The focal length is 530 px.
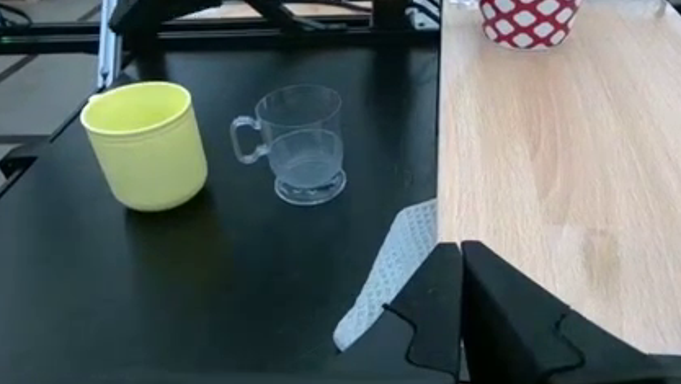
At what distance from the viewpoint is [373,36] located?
2.417 ft

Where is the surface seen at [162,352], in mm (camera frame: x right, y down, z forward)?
(-118, 108, 376)

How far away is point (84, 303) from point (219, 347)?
0.393 feet

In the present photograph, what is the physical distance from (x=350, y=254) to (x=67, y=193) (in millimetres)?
288

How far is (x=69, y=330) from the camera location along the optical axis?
1.313 ft

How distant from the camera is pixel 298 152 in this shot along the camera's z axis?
0.46 metres

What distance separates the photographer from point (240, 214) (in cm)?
48.2

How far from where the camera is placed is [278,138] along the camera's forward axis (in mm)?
453

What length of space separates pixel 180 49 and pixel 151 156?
15.26 inches

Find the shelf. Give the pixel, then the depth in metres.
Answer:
(618,170), 0.251 metres

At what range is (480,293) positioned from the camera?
3.18 inches

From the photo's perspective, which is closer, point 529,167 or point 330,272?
point 529,167

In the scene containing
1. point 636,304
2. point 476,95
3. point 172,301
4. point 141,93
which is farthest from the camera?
point 141,93

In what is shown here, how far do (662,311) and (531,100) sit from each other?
0.16 m

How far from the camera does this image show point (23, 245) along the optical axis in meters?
0.48

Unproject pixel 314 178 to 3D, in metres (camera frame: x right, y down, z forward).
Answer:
(-0.022, -0.012, 0.479)

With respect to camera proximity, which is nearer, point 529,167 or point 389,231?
point 529,167

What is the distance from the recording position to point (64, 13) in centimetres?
352.2
